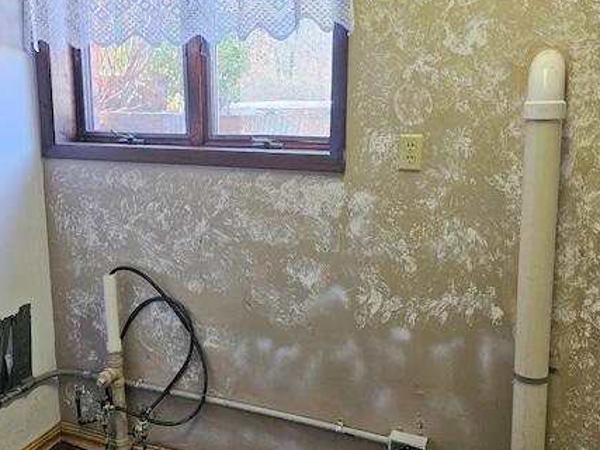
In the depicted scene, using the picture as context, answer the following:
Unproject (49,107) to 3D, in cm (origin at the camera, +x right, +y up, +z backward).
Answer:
(-93, 44, -218)

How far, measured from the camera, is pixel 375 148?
1.83 meters

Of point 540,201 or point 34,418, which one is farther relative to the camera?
point 34,418

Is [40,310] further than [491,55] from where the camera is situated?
Yes

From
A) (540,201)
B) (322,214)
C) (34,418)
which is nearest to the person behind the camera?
(540,201)

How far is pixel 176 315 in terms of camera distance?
2.17 metres

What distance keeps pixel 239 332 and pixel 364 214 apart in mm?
613

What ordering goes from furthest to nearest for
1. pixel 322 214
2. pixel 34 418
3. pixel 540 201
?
pixel 34 418 → pixel 322 214 → pixel 540 201

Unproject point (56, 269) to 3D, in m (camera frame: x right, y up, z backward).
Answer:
(-0.95, -0.17, -2.33)

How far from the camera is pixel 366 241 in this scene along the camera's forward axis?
1.89m

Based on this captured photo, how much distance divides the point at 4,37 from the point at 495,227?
5.66ft

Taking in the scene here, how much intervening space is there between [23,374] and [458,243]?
1.65 metres

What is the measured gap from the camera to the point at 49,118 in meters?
2.19

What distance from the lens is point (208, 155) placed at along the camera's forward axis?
6.60 feet

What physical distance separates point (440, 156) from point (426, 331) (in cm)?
52

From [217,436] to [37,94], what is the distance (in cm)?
143

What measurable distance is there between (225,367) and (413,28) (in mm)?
1272

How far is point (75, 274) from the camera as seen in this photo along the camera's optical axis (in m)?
2.30

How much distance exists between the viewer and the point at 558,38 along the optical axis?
1612mm

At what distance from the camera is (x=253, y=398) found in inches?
84.0

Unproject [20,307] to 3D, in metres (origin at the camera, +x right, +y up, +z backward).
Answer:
(-1.05, -0.31, -2.21)

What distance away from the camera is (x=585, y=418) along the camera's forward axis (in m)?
1.78

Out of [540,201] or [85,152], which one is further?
[85,152]
